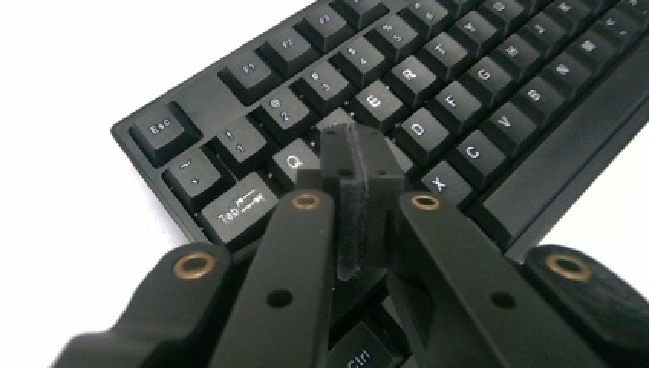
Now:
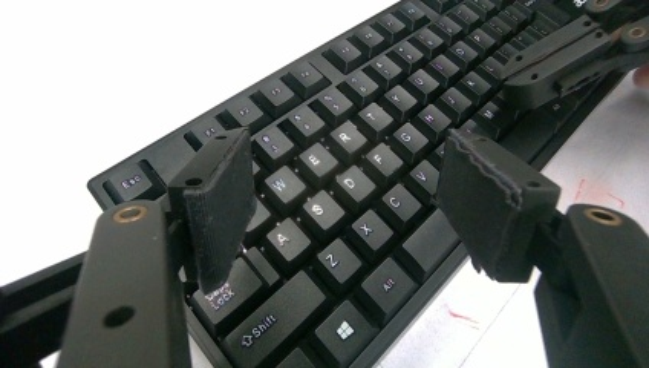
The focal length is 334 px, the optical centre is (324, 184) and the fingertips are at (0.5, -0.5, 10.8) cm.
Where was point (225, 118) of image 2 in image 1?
[265, 53]
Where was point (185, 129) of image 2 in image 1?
[219, 66]
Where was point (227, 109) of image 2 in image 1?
[267, 42]
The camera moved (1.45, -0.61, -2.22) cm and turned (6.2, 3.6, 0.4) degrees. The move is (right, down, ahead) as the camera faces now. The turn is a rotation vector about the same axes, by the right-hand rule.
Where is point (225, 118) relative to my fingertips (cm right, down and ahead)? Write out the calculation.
Match in image 1: (265, 53)
Lens distortion: small
With the camera's turn undone = (265, 53) rotated by (-6.2, -3.6, -0.4) degrees = (245, 92)
Parallax in y = 92 − 118 = -26 px
Pixels from centre = 92 − 184 = -92 px
Depth = (focal length × move down − pixels from centre × move ahead) ÷ parallax = (334 × (-0.61) − (-92) × (-2.22)) ÷ (-26) = (-203.74 − 204.24) ÷ (-26) = -407.98 ÷ (-26) = 15.7 cm
Right of the camera = (x − centre x) × depth ÷ focal length = (225 − 324) × 15.7 ÷ 334 = -4.7 cm
Down from the camera = (y − centre y) × depth ÷ focal length = (118 − 184) × 15.7 ÷ 334 = -3.1 cm
From the fingertips = (right, down, depth) − fingertips = (-4.7, -3.1, 15.7) − (0.5, -0.5, 10.8) = (-5.2, -2.6, 4.9) cm
Between the fingers? no
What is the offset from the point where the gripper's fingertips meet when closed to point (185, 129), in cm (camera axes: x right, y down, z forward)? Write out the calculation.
Match in image 1: (219, 66)
Lens distortion: small
With the camera's turn undone = (219, 66) rotated by (-6.2, -3.6, -0.4) degrees = (198, 104)
Parallax in y = 104 − 129 = -25 px
Pixels from centre = 104 − 184 = -80 px
Depth = (focal length × move down − pixels from centre × move ahead) ÷ parallax = (334 × (-0.61) − (-80) × (-2.22)) ÷ (-25) = (-203.74 − 177.6) ÷ (-25) = -381.34 ÷ (-25) = 15.3 cm
Right of the camera = (x − centre x) × depth ÷ focal length = (185 − 324) × 15.3 ÷ 334 = -6.4 cm
Down from the camera = (y − centre y) × depth ÷ focal length = (129 − 184) × 15.3 ÷ 334 = -2.5 cm
From the fingertips = (right, down, depth) − fingertips = (-6.4, -2.5, 15.3) − (0.5, -0.5, 10.8) = (-6.9, -2.0, 4.5) cm
Between the fingers? no
